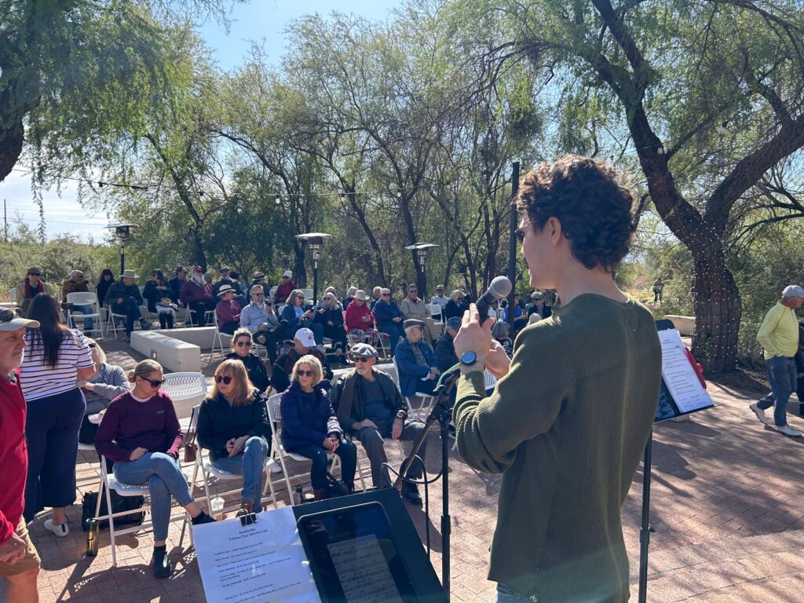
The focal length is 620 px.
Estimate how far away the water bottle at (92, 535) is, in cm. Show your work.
Edge pixels: (92, 517), (92, 557)
Actual size ≈ 26.5 cm
Apparent size = 557 - 517 = 40 px
Distance = focal length · actual size / apparent size = 620 · 26.5 / 40 = 410.8 cm
